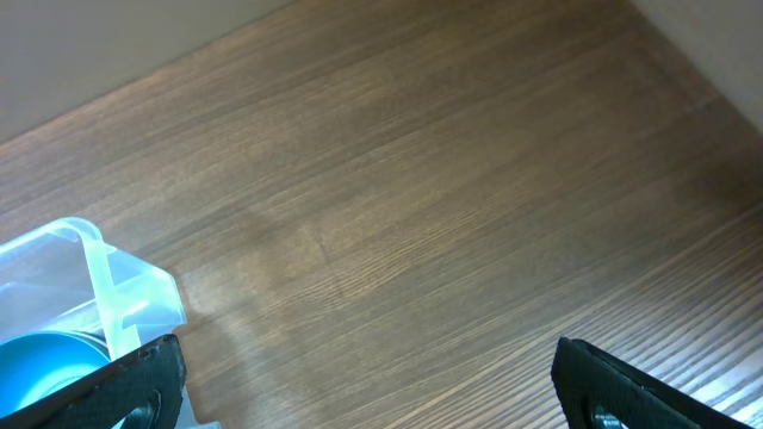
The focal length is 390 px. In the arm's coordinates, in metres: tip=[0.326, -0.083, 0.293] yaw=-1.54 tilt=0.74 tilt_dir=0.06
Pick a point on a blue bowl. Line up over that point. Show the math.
Blue bowl: pixel (49, 359)
Where the gripper would land: (389, 341)
Gap right in the picture: about -0.310 m
Gap up in the picture: about -0.017 m
Picture right, in the arm's axes = (cos(yaw), sin(yaw)) = (cos(-1.54), sin(-1.54)) = (0.031, -1.000)
Picture up, in the arm's axes = (-sin(yaw), cos(yaw)) = (1.000, 0.031)
Move = gap right * picture right + gap up * picture up = -0.310 * (0.031, -1.000) + (-0.017) * (1.000, 0.031) = (-0.027, 0.309) m
New position = tip + move = (0.326, -0.083) + (-0.027, 0.309) = (0.299, 0.226) m
Length of the move = sqrt((-0.027)^2 + 0.309^2) = 0.310 m
Lined up already (within 0.02 m)? 0.310 >= 0.02, so no
